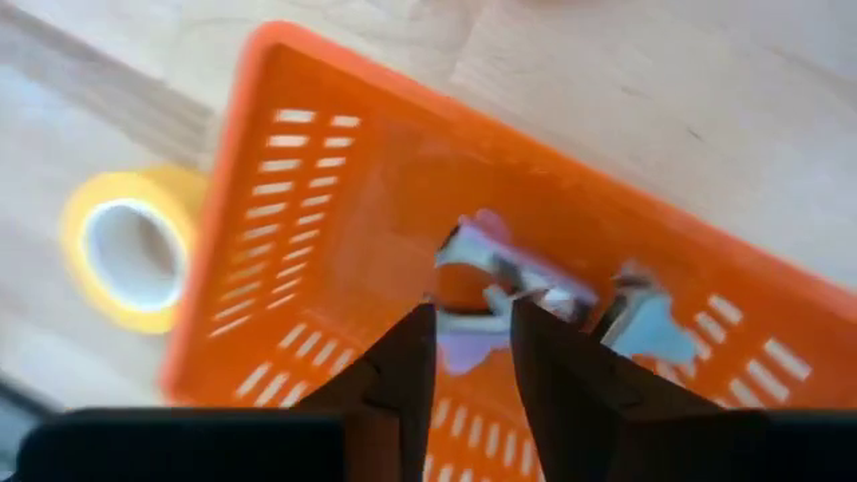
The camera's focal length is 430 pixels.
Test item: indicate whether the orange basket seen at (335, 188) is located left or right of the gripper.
I'm going with left.
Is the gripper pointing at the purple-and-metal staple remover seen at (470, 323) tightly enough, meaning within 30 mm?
Yes
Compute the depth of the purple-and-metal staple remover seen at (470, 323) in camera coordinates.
Close to 138 mm.
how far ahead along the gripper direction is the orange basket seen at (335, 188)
Around 56 mm forward.
